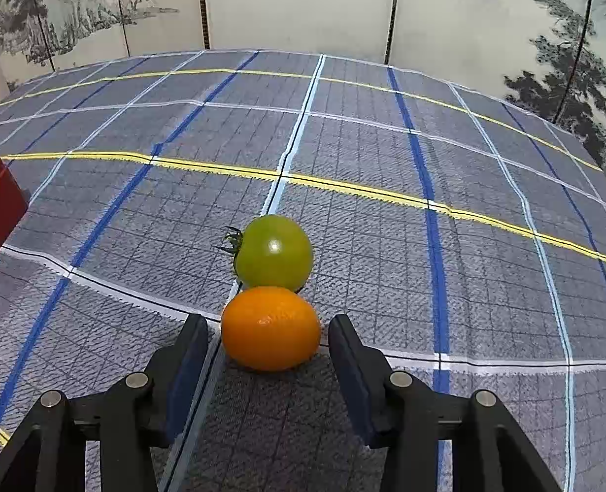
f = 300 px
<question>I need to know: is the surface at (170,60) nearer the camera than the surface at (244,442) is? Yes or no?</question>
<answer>no</answer>
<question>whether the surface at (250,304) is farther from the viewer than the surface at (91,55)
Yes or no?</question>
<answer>no</answer>
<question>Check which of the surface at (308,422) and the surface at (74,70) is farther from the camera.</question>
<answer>surface at (74,70)</answer>
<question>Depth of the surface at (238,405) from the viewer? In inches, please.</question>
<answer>4.4</answer>
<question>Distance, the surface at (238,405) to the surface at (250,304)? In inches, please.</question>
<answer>1.8</answer>
